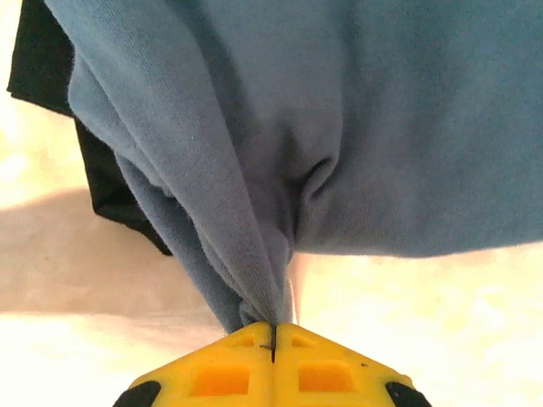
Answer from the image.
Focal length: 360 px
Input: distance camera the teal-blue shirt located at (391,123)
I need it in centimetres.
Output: 10.7
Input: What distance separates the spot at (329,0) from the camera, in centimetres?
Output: 9.9
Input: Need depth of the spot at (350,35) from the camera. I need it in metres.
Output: 0.101
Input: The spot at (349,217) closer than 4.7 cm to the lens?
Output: no
